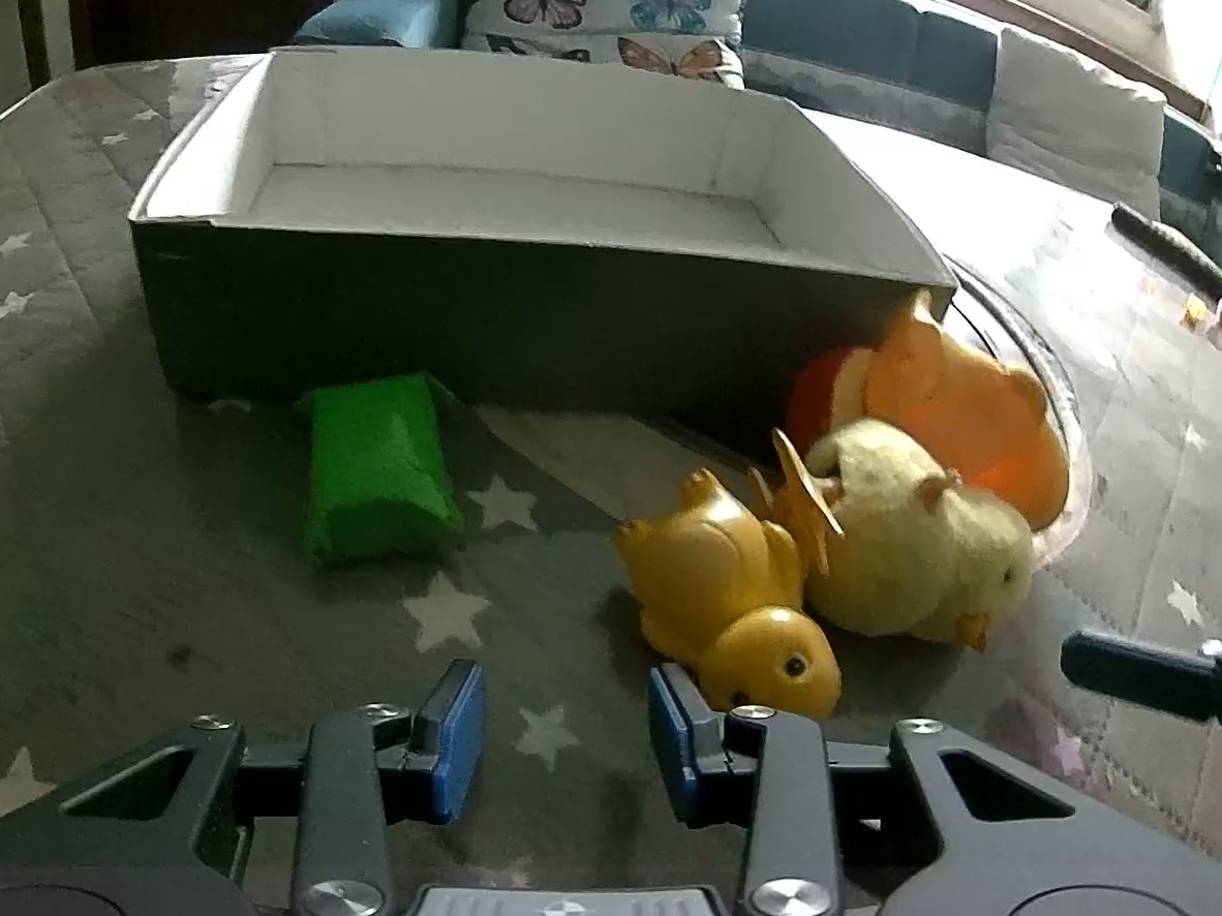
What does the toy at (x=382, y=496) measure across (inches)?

approximately 1.4 inches

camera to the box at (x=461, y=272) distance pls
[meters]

approximately 0.211 meters

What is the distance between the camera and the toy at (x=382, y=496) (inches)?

approximately 7.6 inches

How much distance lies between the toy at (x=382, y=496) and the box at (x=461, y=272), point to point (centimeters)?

approximately 6.8 centimeters

